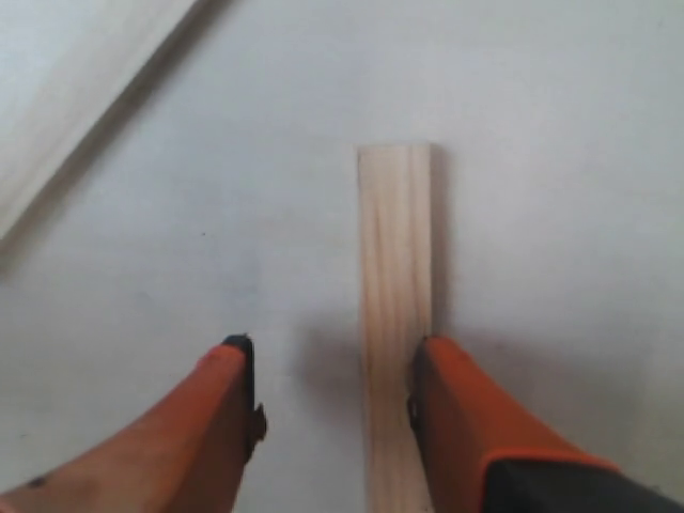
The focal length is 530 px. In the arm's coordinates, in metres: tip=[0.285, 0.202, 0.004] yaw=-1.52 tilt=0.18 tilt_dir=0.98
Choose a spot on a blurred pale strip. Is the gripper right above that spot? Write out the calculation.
Blurred pale strip: at (75, 107)
Going straight down, the gripper lands at: (347, 341)
Gap right in the image ~ -0.069 m
Gap up in the image ~ 0.057 m
Image right, in the arm's axes = (cos(yaw), sin(yaw)) = (cos(-1.52), sin(-1.52)) = (0.051, -0.999)
Image up, in the arm's axes = (-sin(yaw), cos(yaw)) = (0.999, 0.051)
Move = gap right * image right + gap up * image up = -0.069 * (0.051, -0.999) + 0.057 * (0.999, 0.051) = (0.053, 0.072) m
New position = tip + move = (0.285, 0.202) + (0.053, 0.072) = (0.338, 0.274) m
Length of the move = sqrt(0.053**2 + 0.072**2) = 0.089 m
Lined up (within 0.02 m)? 0.089 >= 0.02, so no
